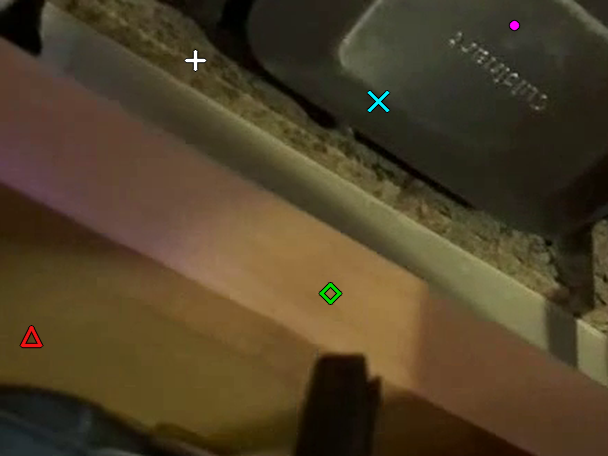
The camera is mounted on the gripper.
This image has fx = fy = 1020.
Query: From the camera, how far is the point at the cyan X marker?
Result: About 67.6 cm
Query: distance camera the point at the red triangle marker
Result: About 29.2 cm
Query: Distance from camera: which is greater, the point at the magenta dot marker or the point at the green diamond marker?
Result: The point at the magenta dot marker
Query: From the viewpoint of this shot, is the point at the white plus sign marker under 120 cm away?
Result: Yes
